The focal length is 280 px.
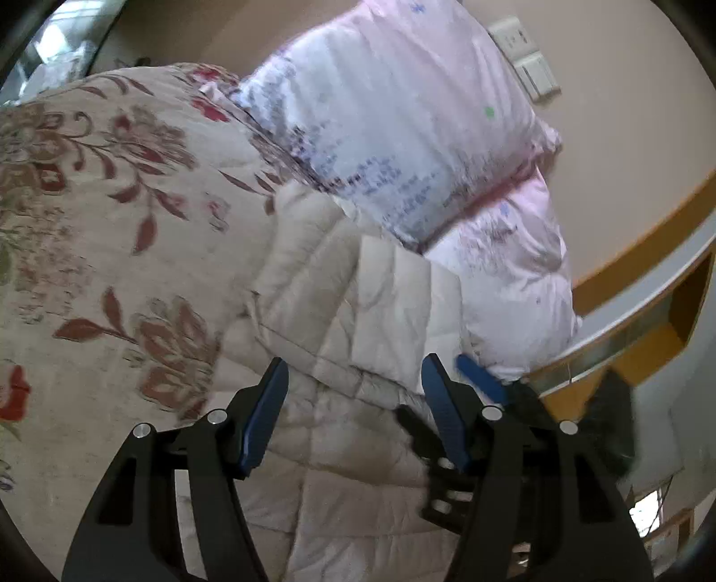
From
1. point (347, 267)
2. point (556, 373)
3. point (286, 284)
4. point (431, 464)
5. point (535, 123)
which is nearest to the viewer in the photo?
point (431, 464)

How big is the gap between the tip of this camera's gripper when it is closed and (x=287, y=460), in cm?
7.9

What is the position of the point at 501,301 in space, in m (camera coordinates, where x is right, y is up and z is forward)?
(0.278, -0.018, 0.478)

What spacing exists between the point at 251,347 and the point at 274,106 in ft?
1.064

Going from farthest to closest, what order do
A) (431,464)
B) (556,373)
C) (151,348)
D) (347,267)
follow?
(556,373) → (347,267) → (431,464) → (151,348)

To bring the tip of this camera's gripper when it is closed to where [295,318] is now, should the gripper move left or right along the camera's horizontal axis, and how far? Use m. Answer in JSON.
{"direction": "left", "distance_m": 0.041}

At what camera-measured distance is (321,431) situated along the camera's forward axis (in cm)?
17.3

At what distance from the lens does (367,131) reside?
32.9cm

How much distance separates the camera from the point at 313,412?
0.178 metres

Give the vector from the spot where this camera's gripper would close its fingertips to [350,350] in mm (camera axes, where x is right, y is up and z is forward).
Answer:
(-5, -12, 82)

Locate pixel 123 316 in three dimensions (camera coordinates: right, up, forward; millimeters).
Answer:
(-130, -14, 112)

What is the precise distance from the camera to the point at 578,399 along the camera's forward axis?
4.272ft

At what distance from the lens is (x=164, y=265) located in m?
0.148

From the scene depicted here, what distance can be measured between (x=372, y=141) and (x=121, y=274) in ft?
1.092

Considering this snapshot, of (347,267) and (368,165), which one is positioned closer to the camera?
(347,267)

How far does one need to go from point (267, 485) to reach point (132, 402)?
0.085m

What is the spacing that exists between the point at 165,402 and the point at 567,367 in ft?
6.453

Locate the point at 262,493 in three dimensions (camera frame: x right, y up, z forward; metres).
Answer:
(-0.051, -0.108, 0.112)

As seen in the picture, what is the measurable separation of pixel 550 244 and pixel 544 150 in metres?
0.185

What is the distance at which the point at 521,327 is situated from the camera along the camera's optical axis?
505mm

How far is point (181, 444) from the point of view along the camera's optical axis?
2.44 inches

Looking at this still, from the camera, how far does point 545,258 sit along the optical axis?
1.508 feet

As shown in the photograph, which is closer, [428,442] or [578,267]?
[428,442]

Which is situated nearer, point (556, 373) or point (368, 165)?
point (368, 165)

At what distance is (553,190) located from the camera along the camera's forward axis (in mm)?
471

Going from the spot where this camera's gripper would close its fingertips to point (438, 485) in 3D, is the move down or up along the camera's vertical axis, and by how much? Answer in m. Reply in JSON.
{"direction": "down", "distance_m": 0.083}

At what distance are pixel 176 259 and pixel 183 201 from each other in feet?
0.192
